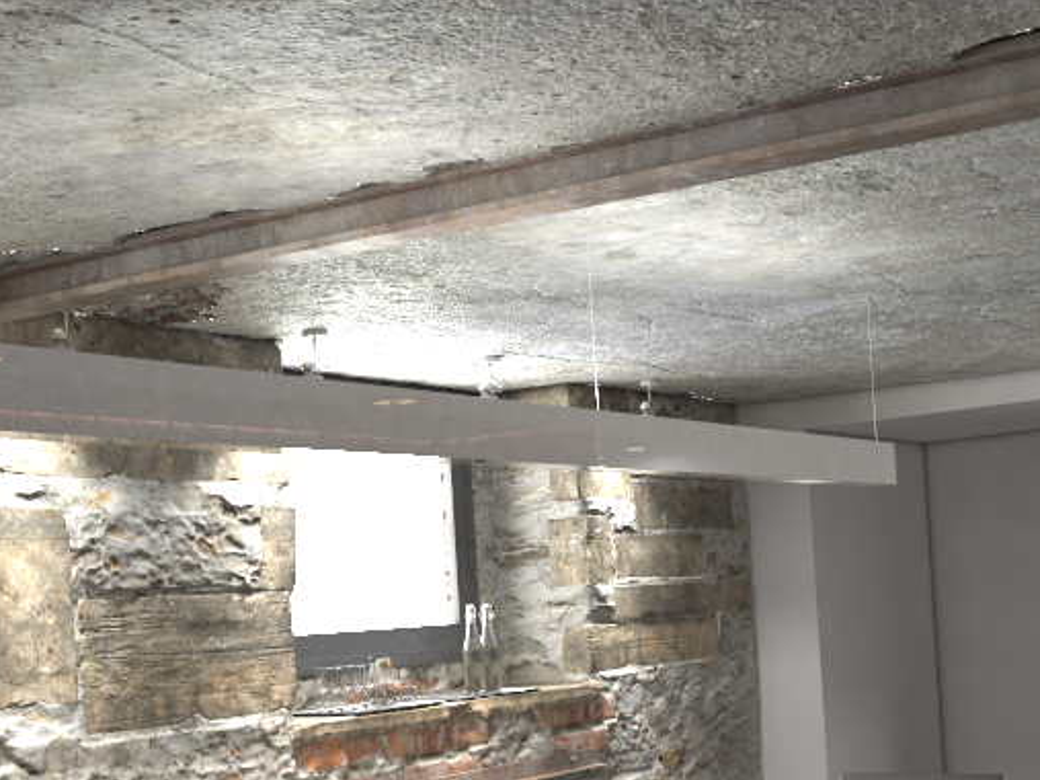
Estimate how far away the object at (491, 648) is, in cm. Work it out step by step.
Endpoints: (490, 604), (494, 693)
Actual span ≈ 29.6 cm
Apparent span = √((494 - 490)² + (693 - 604)²) = 89 px
Focal length ≈ 1820 px
Distance = focal length · actual span / apparent span = 1820 · 29.6 / 89 = 605.3 cm
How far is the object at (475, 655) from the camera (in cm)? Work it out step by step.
Endpoints: (471, 604), (475, 695)
Actual span ≈ 30.0 cm
Apparent span = √((475 - 471)² + (695 - 604)²) = 91 px
Distance = focal length · actual span / apparent span = 1820 · 30.0 / 91 = 600.0 cm
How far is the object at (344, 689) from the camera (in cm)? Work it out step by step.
Endpoints: (318, 686), (378, 686)
Actual span ≈ 18.2 cm
Apparent span = 378 - 318 = 60 px
Distance = focal length · actual span / apparent span = 1820 · 18.2 / 60 = 552.1 cm
